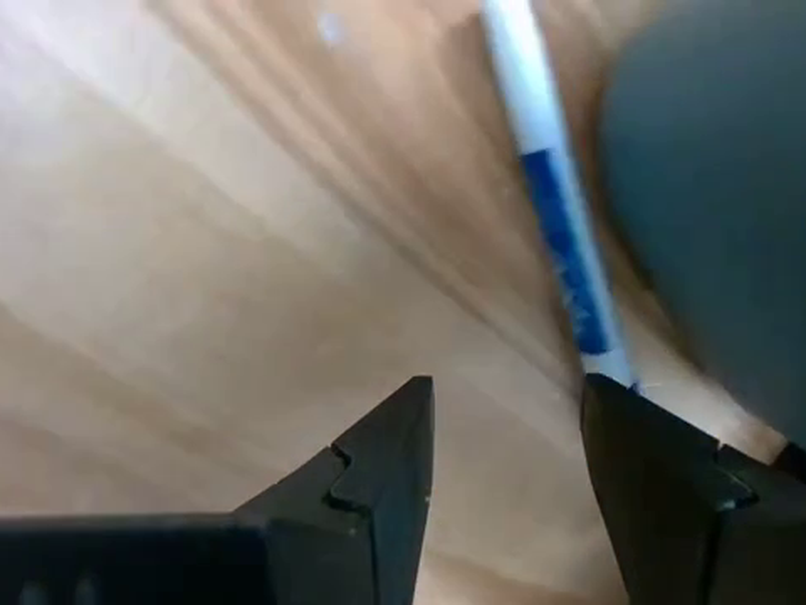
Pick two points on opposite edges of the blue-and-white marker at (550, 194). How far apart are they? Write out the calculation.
Real size ≈ 1.1 cm
Edges: (533, 200), (580, 186)
Size in the image = sqrt((580 - 533)^2 + (200 - 186)^2) = 49 px
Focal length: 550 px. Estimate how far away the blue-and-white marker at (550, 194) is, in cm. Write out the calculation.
Distance = focal length * real size / size in the image = 550 * 1.1 / 49 = 12.3 cm
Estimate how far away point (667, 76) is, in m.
0.104
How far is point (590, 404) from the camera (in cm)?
9.9
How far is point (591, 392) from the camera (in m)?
0.098
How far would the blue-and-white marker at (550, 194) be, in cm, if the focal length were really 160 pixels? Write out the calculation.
Distance = focal length * real size / size in the image = 160 * 1.1 / 49 = 3.6 cm
